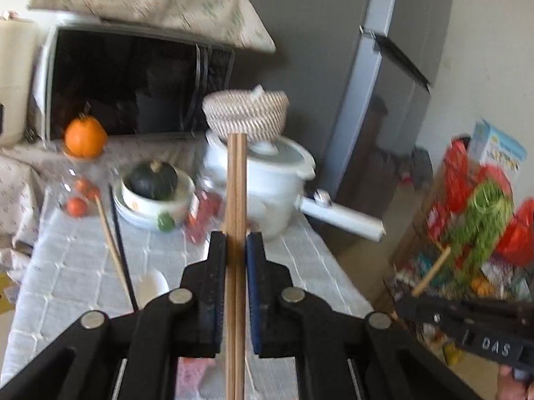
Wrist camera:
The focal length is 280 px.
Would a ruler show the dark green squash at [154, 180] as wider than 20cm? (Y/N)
N
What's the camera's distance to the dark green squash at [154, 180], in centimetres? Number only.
53.1
